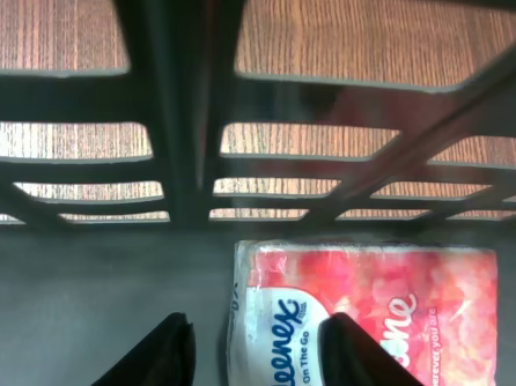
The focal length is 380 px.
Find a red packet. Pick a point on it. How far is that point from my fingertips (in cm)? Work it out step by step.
Where the fingertips would meet: at (257, 332), depth ≈ 9.5 cm
Red packet: at (415, 291), depth ≈ 10.1 cm
Ahead = object depth - fingertip depth = 10.1 - 9.5 = 0.6 cm
Right of the fingertips ≈ 4.2 cm
Down from the fingertips ≈ -0.9 cm
Straight-line distance = √(ahead² + right² + down²) = √(0.6² + 4.2² + (-0.9)²) = 4.3 cm
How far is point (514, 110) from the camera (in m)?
0.049
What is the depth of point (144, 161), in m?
0.063
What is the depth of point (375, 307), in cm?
9.8
